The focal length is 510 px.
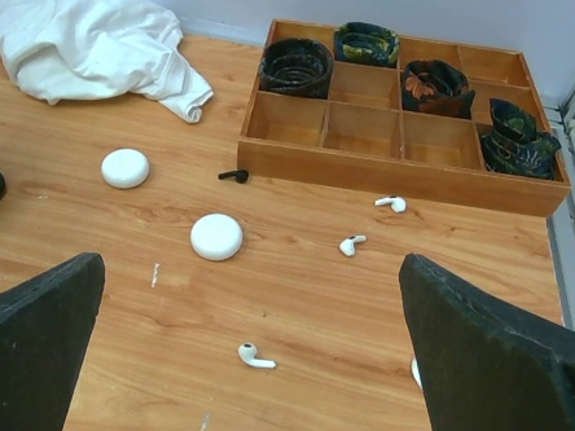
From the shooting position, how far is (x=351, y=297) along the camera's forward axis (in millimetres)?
468

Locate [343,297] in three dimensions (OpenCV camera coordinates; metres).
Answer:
(0.051, 0.075, 0.468)

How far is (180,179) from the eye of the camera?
0.543m

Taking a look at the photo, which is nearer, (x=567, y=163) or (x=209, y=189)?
(x=209, y=189)

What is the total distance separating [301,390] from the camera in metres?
0.408

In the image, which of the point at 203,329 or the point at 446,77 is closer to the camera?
the point at 203,329

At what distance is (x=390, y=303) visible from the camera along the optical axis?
0.468m

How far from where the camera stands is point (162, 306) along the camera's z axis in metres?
0.443

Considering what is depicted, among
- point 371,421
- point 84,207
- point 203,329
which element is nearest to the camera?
point 371,421

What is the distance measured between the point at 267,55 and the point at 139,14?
0.203 m

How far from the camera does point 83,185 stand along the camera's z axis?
1.720 feet

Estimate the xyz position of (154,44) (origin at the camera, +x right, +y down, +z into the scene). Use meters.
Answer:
(-0.166, -0.214, 0.618)

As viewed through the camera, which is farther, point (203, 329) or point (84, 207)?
point (84, 207)

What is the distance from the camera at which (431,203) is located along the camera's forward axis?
555mm

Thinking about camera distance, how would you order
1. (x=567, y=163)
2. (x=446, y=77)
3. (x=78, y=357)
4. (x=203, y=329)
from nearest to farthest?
(x=78, y=357) < (x=203, y=329) < (x=446, y=77) < (x=567, y=163)

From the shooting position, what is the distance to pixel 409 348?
0.440 meters

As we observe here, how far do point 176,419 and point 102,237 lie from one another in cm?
19.3

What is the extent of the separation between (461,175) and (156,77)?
37.4 centimetres

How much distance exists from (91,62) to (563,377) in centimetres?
62.9

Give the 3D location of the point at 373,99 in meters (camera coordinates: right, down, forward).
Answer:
(0.109, -0.149, 0.641)

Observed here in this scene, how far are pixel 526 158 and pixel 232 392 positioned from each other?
0.379 meters

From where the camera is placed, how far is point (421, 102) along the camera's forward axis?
574 millimetres

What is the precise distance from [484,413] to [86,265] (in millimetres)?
104
